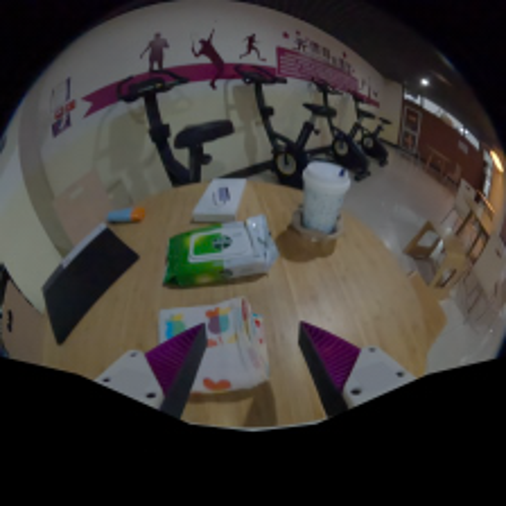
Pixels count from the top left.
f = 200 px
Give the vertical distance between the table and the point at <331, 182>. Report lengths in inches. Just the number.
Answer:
5.7
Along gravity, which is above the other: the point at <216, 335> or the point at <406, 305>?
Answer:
point at <216, 335>
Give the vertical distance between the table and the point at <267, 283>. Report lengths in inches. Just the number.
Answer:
0.0
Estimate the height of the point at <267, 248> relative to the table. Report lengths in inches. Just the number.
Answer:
1.7
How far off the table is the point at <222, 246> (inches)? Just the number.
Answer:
1.6
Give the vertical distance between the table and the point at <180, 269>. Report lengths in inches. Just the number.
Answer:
1.1
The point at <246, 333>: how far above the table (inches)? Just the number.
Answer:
2.1
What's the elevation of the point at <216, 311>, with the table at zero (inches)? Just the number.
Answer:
1.8
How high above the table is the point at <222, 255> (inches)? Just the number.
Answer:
1.6
